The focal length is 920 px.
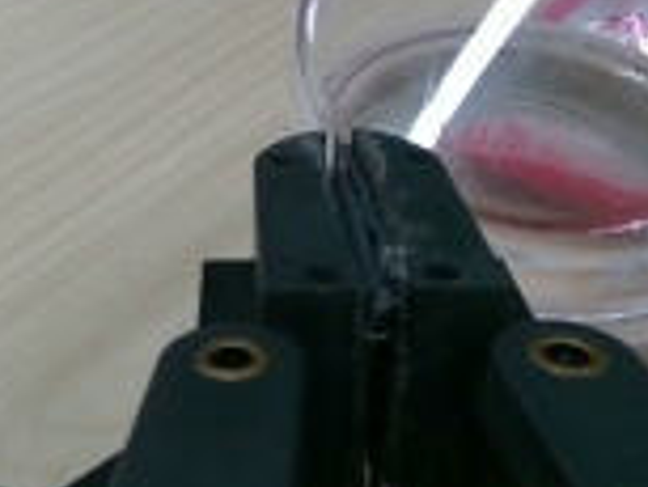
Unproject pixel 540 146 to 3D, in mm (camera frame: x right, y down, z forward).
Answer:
(39, -18, 169)

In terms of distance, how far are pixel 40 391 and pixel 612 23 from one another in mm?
151

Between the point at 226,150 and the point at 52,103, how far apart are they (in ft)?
0.201

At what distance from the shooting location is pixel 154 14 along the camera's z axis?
337 millimetres

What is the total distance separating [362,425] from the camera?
3.30 inches

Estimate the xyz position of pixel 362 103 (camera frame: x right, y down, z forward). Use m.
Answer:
(0.006, -0.025, 0.161)

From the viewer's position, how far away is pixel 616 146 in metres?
0.168

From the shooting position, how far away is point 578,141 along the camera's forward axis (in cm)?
16.8

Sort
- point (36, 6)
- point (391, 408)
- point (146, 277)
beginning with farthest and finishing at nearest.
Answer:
point (36, 6) > point (146, 277) > point (391, 408)

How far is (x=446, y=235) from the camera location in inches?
3.48

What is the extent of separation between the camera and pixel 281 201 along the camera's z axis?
0.096 m

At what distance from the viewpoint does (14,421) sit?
21.3 cm

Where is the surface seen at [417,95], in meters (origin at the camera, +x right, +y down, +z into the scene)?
(0.017, -0.027, 0.166)

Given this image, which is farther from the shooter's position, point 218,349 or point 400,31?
point 400,31

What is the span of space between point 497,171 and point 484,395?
9.5cm

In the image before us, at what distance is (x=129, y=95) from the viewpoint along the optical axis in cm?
30.1

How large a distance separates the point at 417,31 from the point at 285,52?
0.165 metres

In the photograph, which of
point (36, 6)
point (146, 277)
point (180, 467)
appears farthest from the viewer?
point (36, 6)

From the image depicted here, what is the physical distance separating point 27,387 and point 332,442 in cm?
15.6

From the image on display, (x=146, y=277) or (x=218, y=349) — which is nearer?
(x=218, y=349)

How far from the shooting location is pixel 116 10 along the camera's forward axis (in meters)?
0.336

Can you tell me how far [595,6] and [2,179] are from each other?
0.178 m

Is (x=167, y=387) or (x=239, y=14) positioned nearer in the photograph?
(x=167, y=387)
